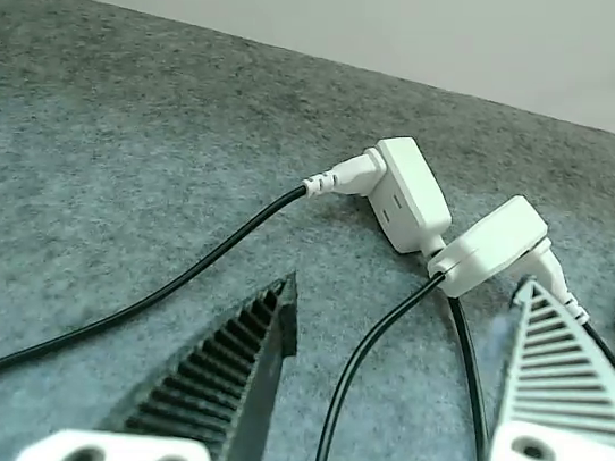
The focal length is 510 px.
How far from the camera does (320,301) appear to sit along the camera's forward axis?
207 mm

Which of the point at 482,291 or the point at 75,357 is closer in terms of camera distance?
the point at 75,357

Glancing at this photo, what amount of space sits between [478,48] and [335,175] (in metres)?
0.174

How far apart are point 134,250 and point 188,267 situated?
0.022 metres

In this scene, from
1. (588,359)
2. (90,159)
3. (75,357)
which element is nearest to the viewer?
(588,359)

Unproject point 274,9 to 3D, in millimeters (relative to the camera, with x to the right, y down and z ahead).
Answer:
(-21, -137, 316)

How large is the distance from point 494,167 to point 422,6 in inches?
4.28

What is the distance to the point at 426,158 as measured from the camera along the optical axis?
0.288m

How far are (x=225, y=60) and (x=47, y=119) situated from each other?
0.353 feet

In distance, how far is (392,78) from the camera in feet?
1.117

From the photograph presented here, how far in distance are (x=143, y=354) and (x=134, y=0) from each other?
236 mm

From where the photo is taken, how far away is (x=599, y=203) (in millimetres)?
302

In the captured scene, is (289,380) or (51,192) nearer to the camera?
(289,380)

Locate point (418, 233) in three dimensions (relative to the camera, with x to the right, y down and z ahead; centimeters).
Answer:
(4.8, 0.1, 21.8)

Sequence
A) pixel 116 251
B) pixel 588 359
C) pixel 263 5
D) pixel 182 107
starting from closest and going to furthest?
pixel 588 359 < pixel 116 251 < pixel 182 107 < pixel 263 5

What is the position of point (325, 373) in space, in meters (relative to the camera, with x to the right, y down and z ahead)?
(0.006, 0.051, 0.186)

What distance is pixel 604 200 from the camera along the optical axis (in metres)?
0.306

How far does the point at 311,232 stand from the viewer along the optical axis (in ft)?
0.757

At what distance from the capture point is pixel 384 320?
179 millimetres

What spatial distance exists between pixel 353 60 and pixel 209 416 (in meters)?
0.291

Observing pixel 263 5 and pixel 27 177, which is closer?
pixel 27 177

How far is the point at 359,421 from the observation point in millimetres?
177

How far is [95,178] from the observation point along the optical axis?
8.73 inches
